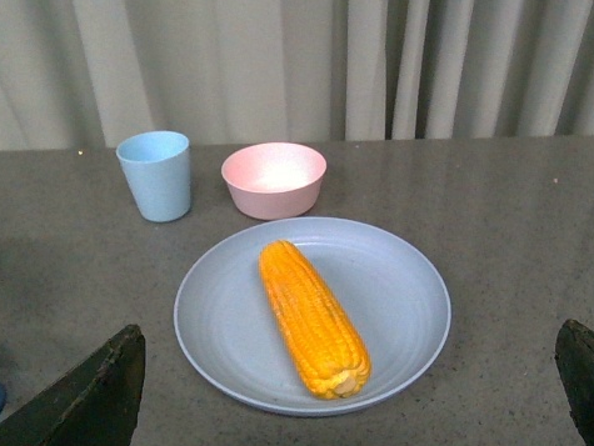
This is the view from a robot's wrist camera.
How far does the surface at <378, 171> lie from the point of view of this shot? Its depth is about 65.8 centimetres.
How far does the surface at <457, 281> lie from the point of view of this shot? Its depth is about 46.7 centimetres.
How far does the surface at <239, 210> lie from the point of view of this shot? Its depth is about 58.3 centimetres.
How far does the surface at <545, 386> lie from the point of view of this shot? Its depth is about 36.4 centimetres.
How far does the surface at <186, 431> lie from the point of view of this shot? Its depth is about 34.1 centimetres.
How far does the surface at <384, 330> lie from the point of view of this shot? Its depth is about 40.8 centimetres.
